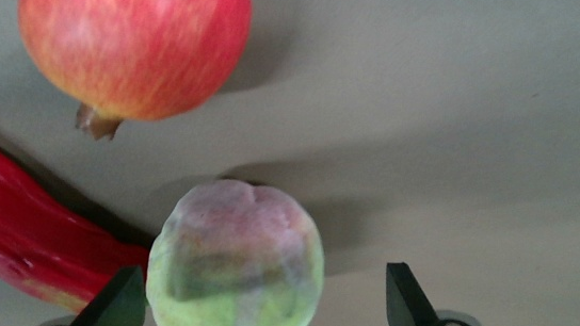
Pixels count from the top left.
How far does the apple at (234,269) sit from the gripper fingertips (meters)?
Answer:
0.018 meters
